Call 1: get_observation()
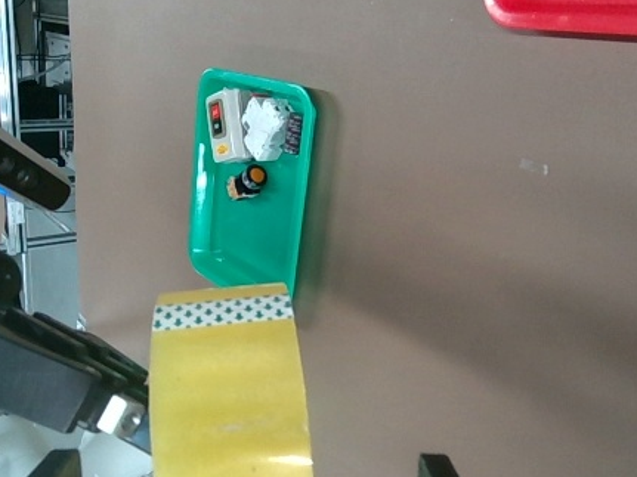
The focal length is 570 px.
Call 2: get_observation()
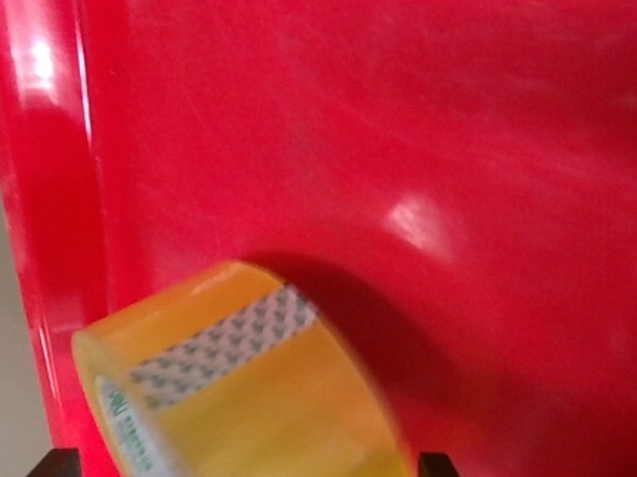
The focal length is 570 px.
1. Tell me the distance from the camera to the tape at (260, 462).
approximately 13.2 centimetres
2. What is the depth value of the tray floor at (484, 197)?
approximately 14.3 centimetres
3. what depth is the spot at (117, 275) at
approximately 24.3 centimetres
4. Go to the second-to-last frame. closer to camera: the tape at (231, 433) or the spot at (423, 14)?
the tape at (231, 433)
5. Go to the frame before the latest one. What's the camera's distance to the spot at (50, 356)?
approximately 24.0 centimetres
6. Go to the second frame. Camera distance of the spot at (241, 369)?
approximately 14.4 centimetres
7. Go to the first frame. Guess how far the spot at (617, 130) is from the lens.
approximately 49.4 centimetres
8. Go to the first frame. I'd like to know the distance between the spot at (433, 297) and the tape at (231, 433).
approximately 50.9 centimetres
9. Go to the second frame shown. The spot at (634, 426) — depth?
approximately 14.1 centimetres
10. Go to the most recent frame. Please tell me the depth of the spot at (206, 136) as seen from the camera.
approximately 18.7 centimetres
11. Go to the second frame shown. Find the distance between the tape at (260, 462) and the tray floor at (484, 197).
approximately 8.4 centimetres
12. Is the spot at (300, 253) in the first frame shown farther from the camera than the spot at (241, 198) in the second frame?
yes
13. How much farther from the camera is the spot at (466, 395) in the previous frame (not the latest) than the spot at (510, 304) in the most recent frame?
49.2 centimetres
